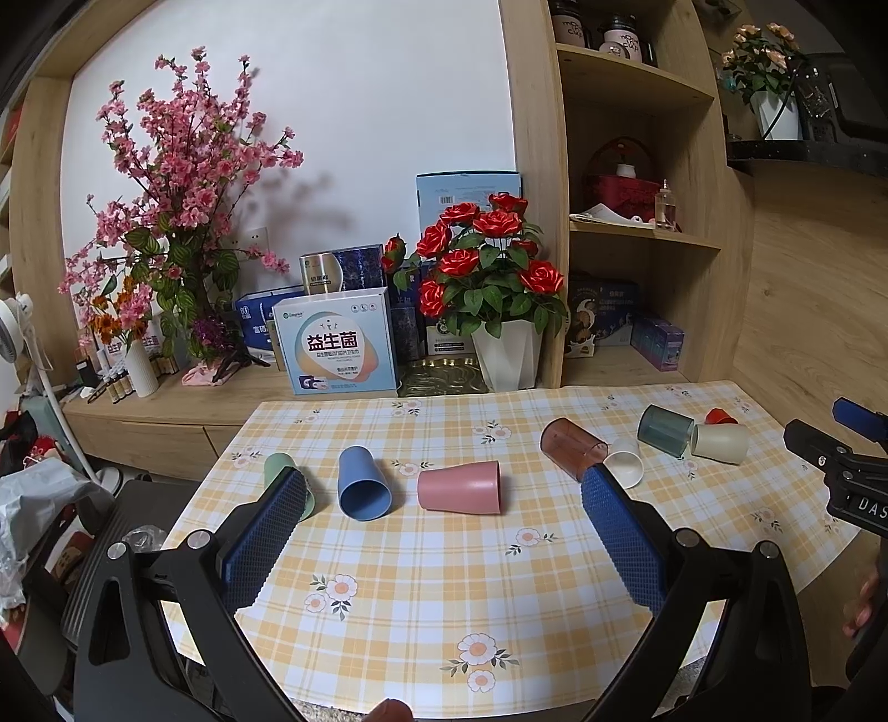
Of the pink cup at [470, 487] and the rose pot at [510, 359], the smaller one in real life is the pink cup.
The blue cup at [365, 495] lies, in relation to the white cup at [624, 462], on the left side of it in the image.
Carrying the blue cup at [365, 495] to the rose pot at [510, 359] means a horizontal move to the right in the frame.
Horizontal move in the image needed to bring the blue cup at [365, 495] to the brown translucent cup at [569, 445]: right.
